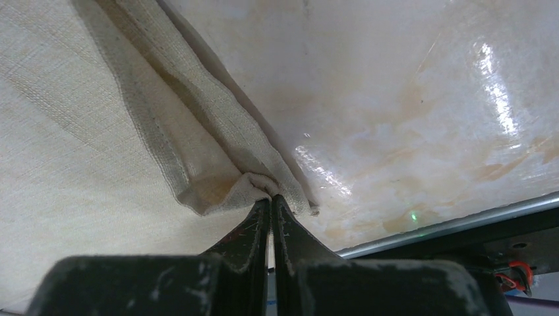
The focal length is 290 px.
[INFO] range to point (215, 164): 131 millimetres
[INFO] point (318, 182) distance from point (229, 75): 70 millimetres
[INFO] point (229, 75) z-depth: 100 millimetres
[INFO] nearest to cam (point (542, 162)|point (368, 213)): point (542, 162)
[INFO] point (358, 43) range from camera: 89 millimetres
